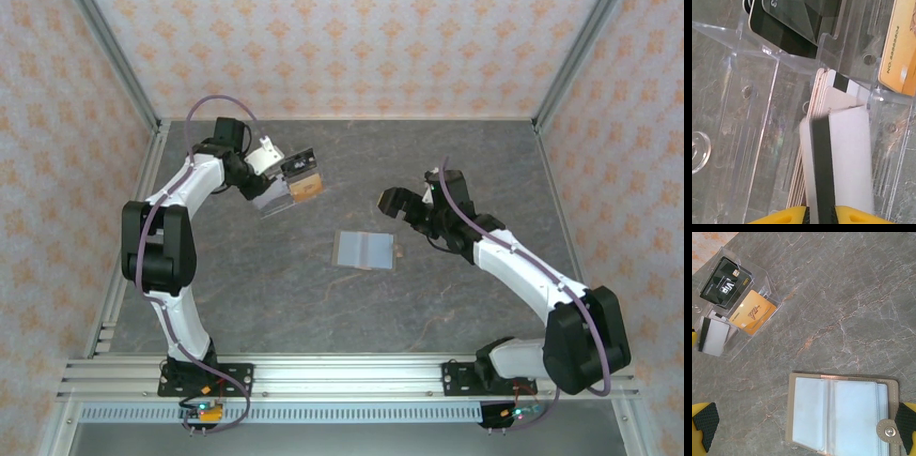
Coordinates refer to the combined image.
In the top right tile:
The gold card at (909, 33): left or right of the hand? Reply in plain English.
The gold card at (909, 33) is positioned to the gripper's right.
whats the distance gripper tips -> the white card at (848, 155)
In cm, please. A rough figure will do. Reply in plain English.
The gap from the gripper tips to the white card at (848, 155) is around 3 cm.
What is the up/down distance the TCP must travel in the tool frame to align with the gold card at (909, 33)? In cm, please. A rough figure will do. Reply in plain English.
In the end effector's frame, the gold card at (909, 33)'s up/down displacement from the approach line is 6 cm up.
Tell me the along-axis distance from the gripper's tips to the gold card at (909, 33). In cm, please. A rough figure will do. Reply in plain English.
In the gripper's forward direction, the gap from the tips to the gold card at (909, 33) measures 8 cm.
